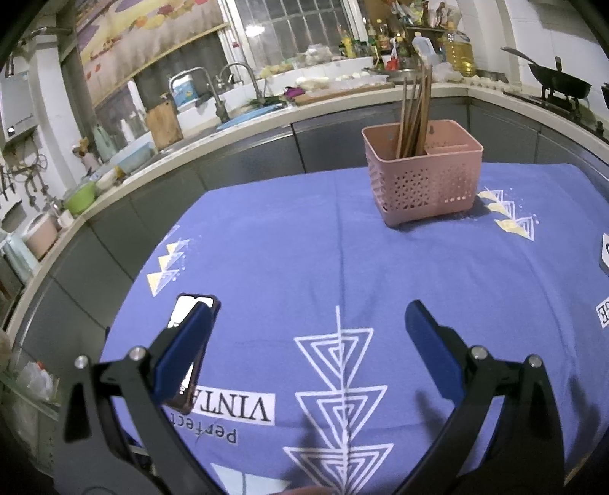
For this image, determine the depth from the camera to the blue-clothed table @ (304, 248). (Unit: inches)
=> The image puts the blue-clothed table @ (304, 248) at a depth of 12.9 in.
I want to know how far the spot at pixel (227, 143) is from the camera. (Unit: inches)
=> The spot at pixel (227, 143) sits 28.1 in from the camera.
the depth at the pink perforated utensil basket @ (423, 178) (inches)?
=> By my estimate, the pink perforated utensil basket @ (423, 178) is 10.4 in from the camera.
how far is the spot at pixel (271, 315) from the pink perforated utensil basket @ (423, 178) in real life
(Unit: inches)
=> The spot at pixel (271, 315) lies at a distance from the pink perforated utensil basket @ (423, 178) of about 9.8 in.
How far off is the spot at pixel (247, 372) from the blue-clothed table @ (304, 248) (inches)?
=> A string stretched from the blue-clothed table @ (304, 248) to the spot at pixel (247, 372) would measure 7.2 in.
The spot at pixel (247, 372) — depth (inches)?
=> The spot at pixel (247, 372) sits 8.4 in from the camera.
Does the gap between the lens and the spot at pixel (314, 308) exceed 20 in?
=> No.
